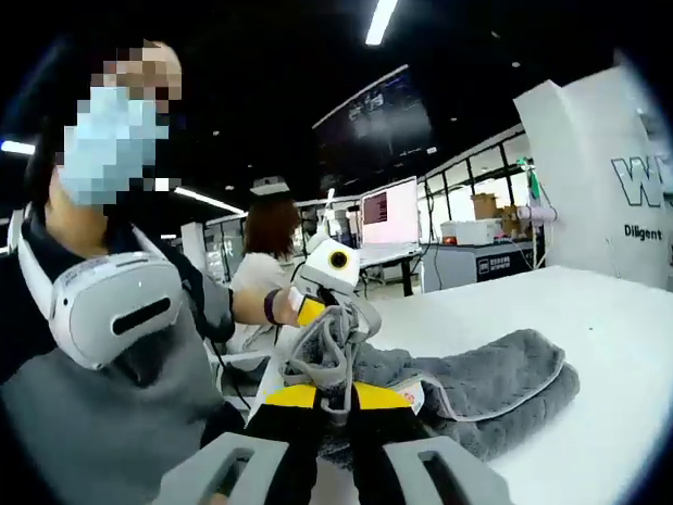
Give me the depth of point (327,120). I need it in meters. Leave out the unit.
0.90
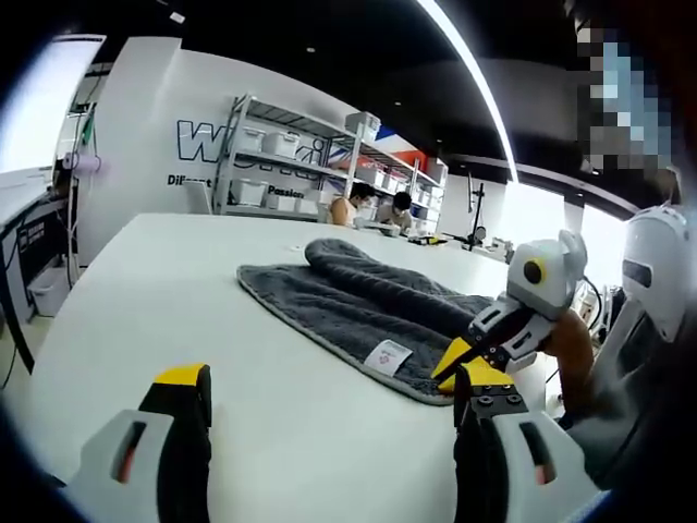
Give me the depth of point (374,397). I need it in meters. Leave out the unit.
0.16
